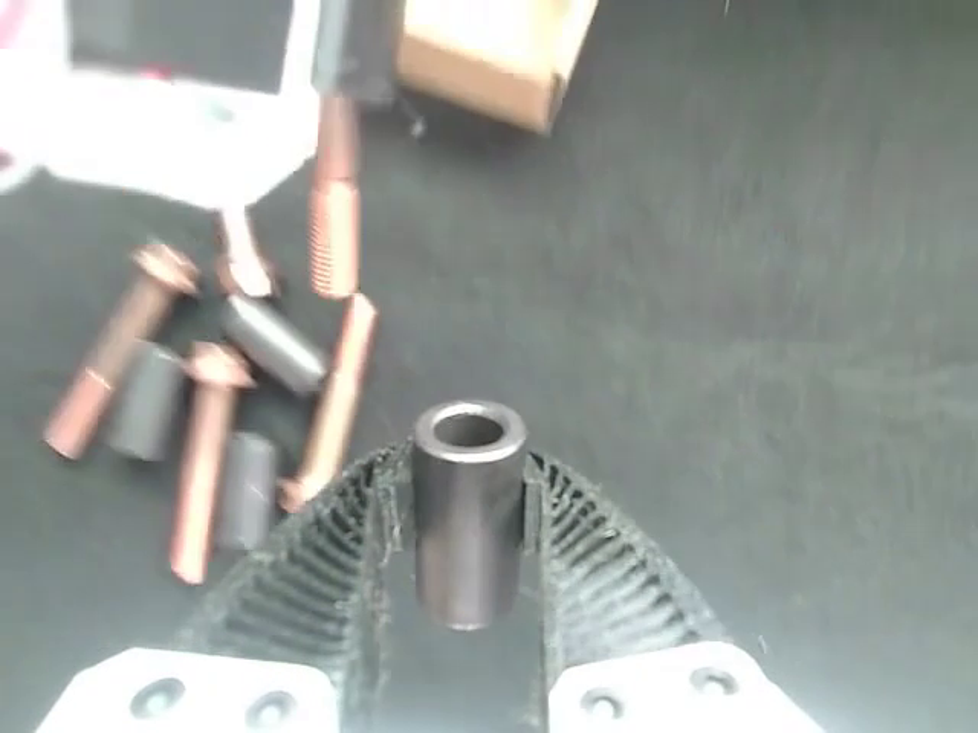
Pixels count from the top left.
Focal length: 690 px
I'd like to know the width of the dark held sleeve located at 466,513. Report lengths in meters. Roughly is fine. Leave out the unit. 0.02
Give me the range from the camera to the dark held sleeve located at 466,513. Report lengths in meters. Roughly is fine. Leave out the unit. 0.12
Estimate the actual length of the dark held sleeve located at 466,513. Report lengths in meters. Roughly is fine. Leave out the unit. 0.04
